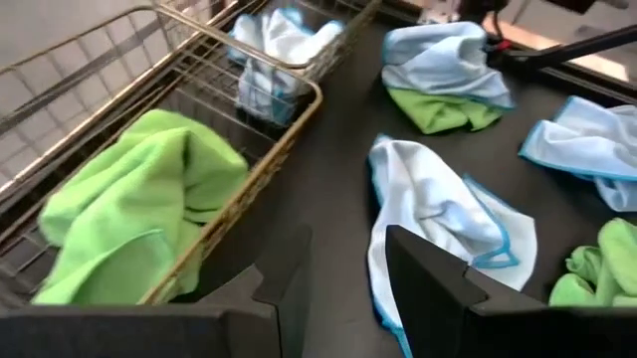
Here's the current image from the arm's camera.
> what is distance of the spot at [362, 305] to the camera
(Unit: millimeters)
~313 millimetres
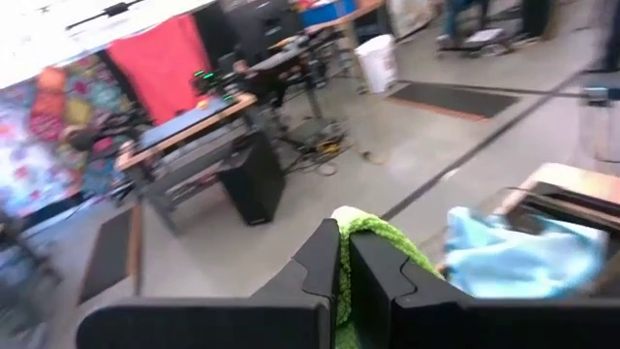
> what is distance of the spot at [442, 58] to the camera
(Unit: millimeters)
~4416 millimetres
